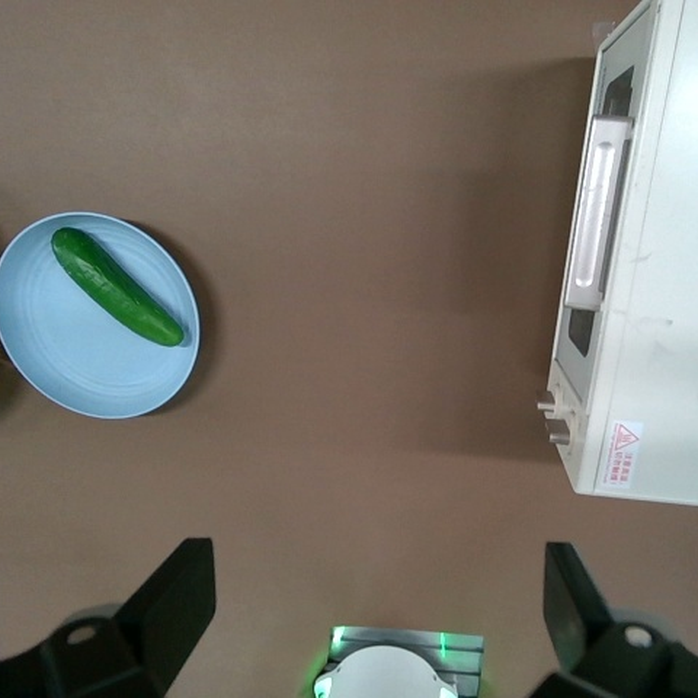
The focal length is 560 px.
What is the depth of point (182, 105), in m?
0.560
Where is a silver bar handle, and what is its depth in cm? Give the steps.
Location: (611, 131)
Edges: (579, 307), (612, 117)
Size in the image = √((612 - 579)² + (307 - 117)²) = 193 px
Actual size ≈ 13.2 cm
Distance from the camera = focal length × actual size / size in the image = 560 × 13.2 / 193 = 38.3 cm
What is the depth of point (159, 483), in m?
0.676
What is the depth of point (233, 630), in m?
0.730
